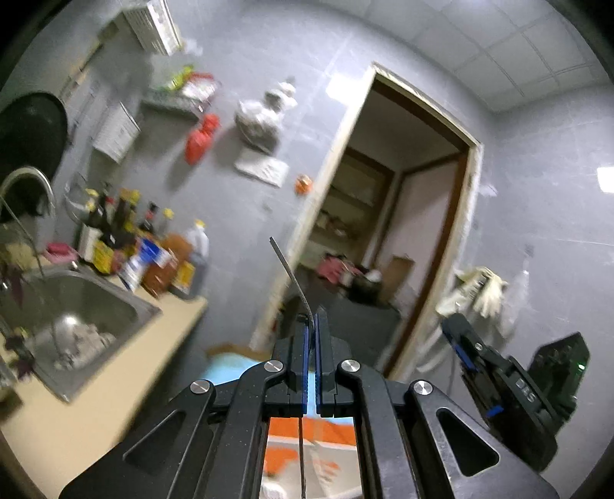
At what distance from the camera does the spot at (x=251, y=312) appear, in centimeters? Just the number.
82.6
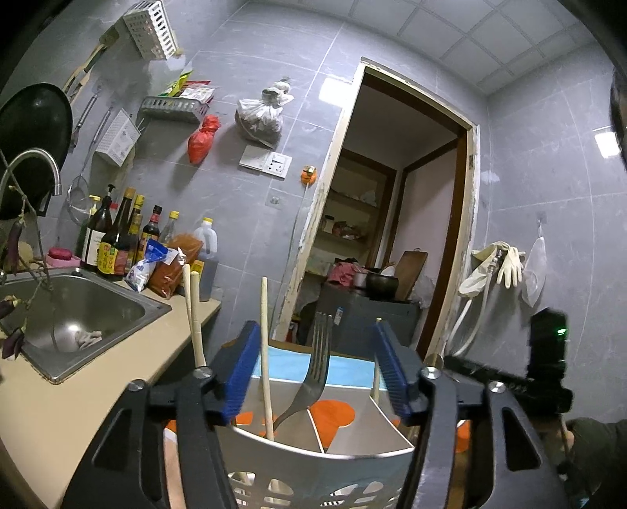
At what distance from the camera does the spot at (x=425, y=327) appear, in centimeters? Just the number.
107.6
